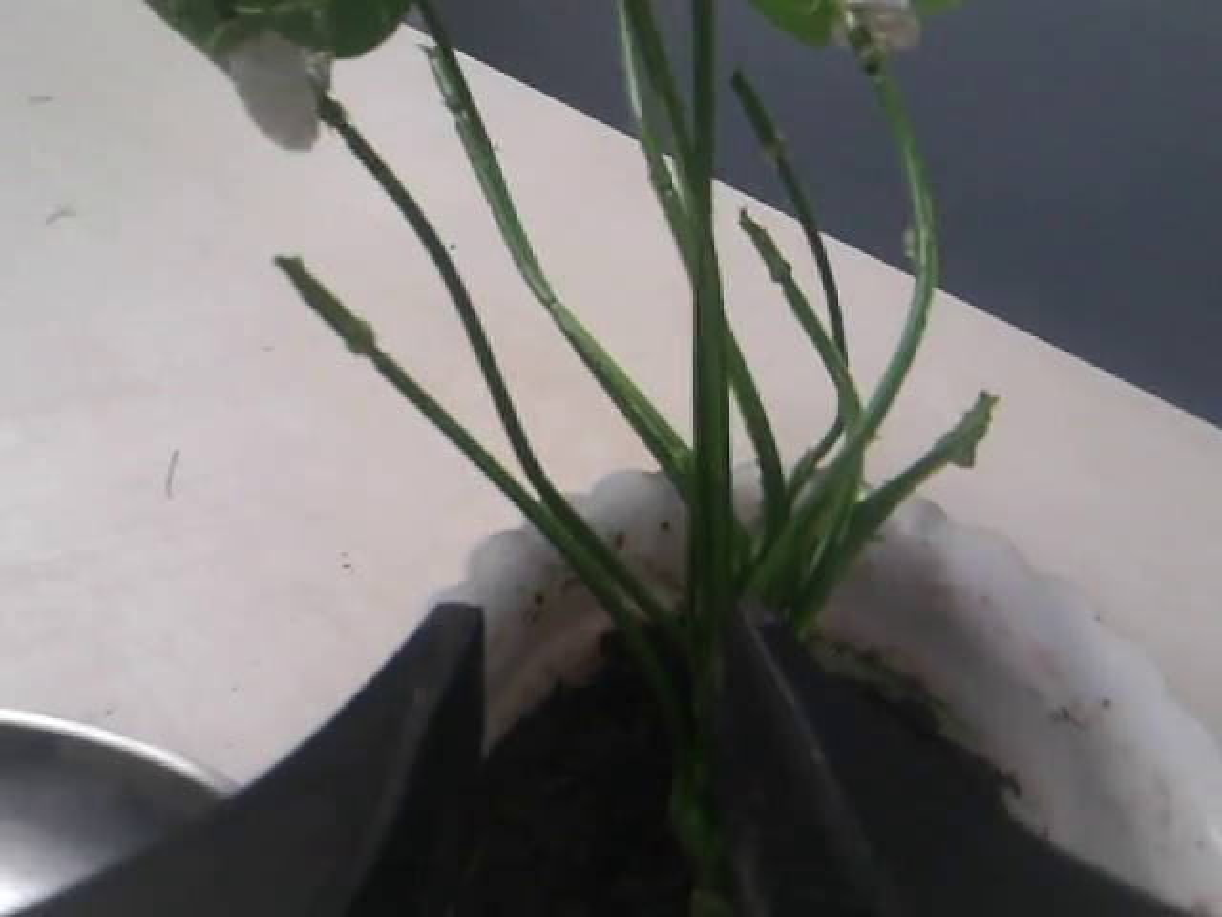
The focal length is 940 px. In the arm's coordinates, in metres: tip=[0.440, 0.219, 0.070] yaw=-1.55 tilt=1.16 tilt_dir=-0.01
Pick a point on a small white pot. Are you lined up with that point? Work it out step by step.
Small white pot: pixel (993, 612)
Spot straight below the gripper: (573, 836)
Error right in the image ≈ 0.073 m
Error up in the image ≈ 0.032 m
Image right, in the arm's axes = (cos(yaw), sin(yaw)) = (cos(-1.55), sin(-1.55)) = (0.021, -1.000)
Image up, in the arm's axes = (-sin(yaw), cos(yaw)) = (1.000, 0.021)
Move = error right × image right + error up × image up = 0.073 × (0.021, -1.000) + 0.032 × (1.000, 0.021) = (0.034, -0.072) m
Goal = tip + move = (0.440, 0.219) + (0.034, -0.072) = (0.474, 0.147) m
Length of the move = √(0.034² + (-0.072)²) = 0.080 m
Lined up (within 0.02 m)? 0.080 ≥ 0.02, so no
